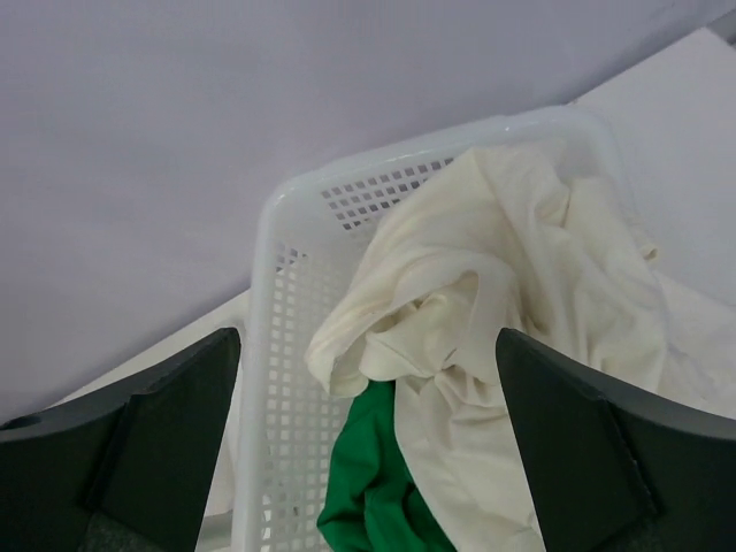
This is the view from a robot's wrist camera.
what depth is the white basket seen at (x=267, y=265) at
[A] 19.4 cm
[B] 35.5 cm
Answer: [B]
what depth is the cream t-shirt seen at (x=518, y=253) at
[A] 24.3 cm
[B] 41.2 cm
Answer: [A]
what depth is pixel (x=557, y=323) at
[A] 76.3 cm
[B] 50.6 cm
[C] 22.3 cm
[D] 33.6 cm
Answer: [C]
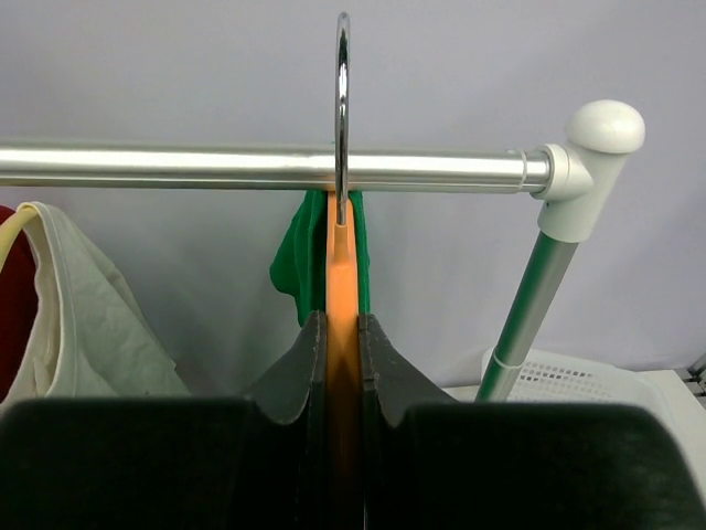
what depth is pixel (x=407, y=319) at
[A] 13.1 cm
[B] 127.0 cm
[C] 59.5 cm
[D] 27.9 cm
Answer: [C]
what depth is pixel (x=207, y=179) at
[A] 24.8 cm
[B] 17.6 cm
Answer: [B]
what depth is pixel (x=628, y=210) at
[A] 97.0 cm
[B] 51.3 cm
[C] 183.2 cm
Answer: [B]
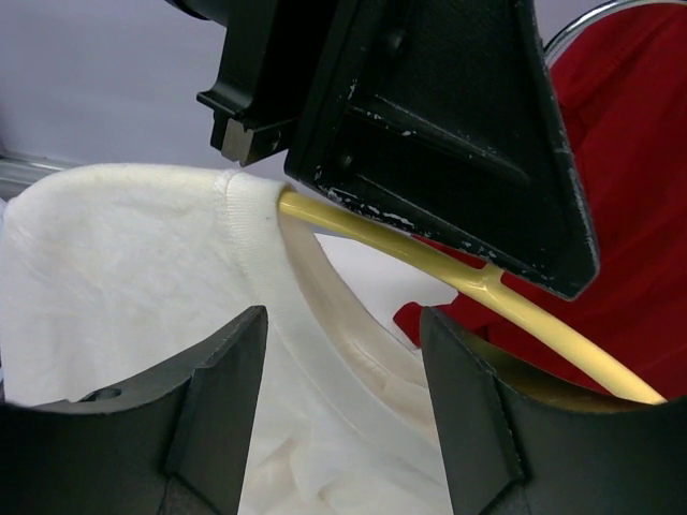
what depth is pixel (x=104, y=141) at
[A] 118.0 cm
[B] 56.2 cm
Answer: [B]
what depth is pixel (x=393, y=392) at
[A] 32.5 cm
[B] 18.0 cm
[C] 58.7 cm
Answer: [B]
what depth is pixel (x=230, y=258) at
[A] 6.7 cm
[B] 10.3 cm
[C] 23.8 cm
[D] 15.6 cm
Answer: [D]
